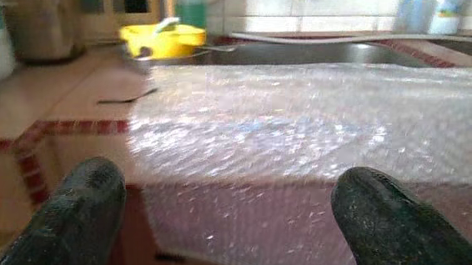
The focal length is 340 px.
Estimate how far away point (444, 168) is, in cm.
34.1
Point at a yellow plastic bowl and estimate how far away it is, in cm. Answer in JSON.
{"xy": [178, 42], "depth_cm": 50.1}
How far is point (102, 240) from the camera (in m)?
0.083
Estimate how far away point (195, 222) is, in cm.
41.2
